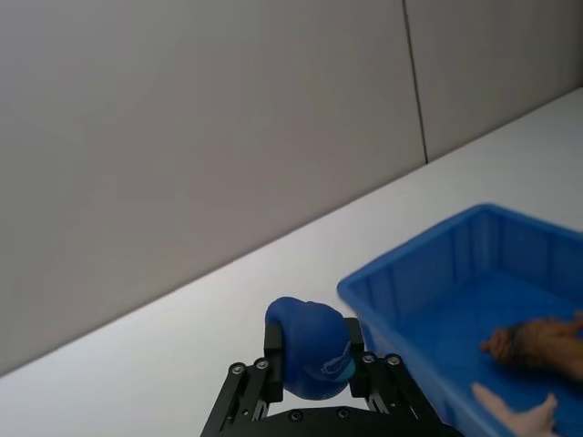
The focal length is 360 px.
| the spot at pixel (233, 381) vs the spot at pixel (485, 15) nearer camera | spot at pixel (233, 381) |
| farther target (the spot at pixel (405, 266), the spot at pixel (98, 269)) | spot at pixel (98, 269) |
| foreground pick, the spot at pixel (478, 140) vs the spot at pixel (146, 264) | spot at pixel (146, 264) |
